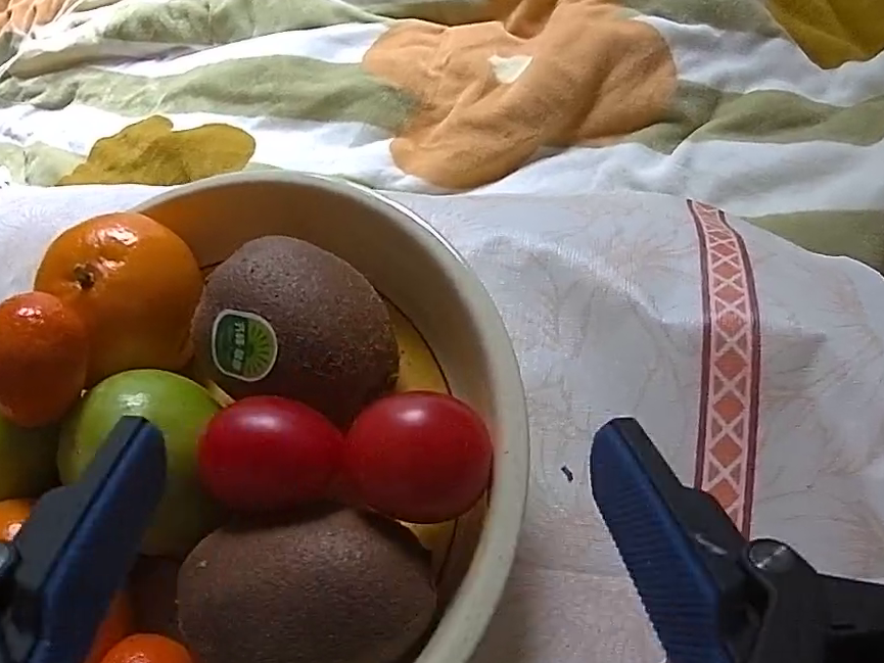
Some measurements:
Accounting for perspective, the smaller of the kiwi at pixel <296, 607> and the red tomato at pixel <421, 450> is the red tomato.
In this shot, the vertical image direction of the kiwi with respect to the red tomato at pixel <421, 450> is down.
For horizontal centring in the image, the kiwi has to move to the right.
